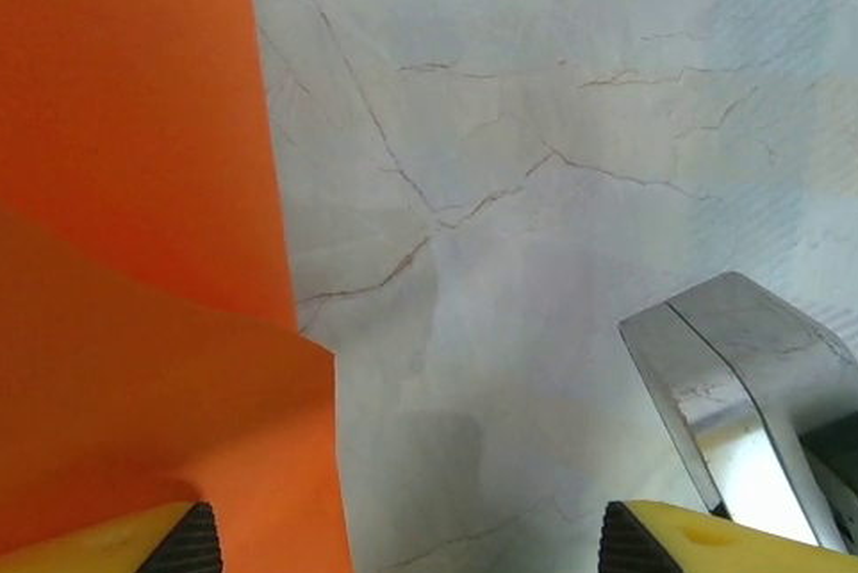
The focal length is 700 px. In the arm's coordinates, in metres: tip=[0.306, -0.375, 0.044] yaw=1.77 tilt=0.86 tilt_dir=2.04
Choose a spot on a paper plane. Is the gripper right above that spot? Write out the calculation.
Paper plane: at (56, 199)
Going straight down, the gripper lands at: (300, 479)
Gap right in the image ~ -0.031 m
Gap up in the image ~ 0.046 m
Image right, in the arm's axes = (cos(yaw), sin(yaw)) = (cos(1.77), sin(1.77)) = (-0.198, 0.980)
Image up, in the arm's axes = (-sin(yaw), cos(yaw)) = (-0.980, -0.198)
Move = gap right * image right + gap up * image up = -0.031 * (-0.198, 0.980) + 0.046 * (-0.980, -0.198) = (-0.039, -0.039) m
New position = tip + move = (0.306, -0.375) + (-0.039, -0.039) = (0.267, -0.414) m
Distance to move = sqrt((-0.039)**2 + (-0.039)**2) = 0.055 m
Lined up (within 0.02 m)? 0.055 >= 0.02, so no
